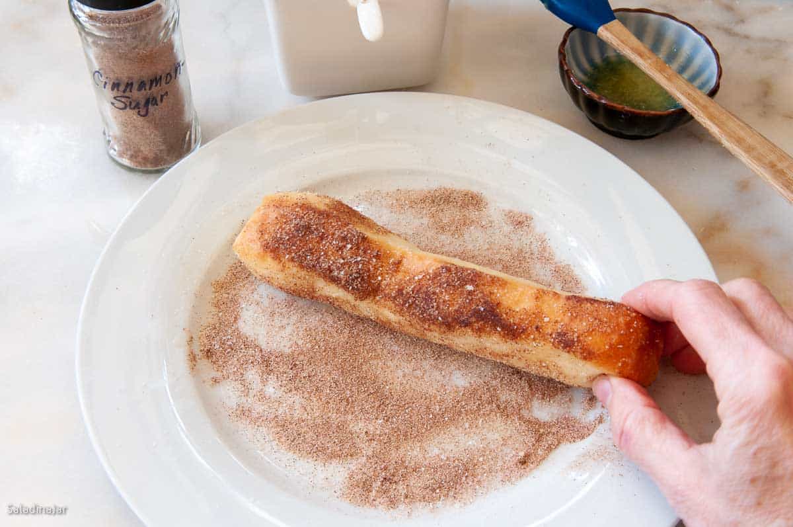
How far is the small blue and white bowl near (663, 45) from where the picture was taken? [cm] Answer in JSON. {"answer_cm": 55.2}
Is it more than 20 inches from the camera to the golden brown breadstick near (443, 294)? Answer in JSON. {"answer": false}
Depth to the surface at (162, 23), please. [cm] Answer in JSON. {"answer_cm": 46.7}
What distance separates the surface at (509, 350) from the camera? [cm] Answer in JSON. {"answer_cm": 43.0}
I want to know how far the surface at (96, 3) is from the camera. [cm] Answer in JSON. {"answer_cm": 44.2}
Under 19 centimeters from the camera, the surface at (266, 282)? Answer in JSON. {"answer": false}
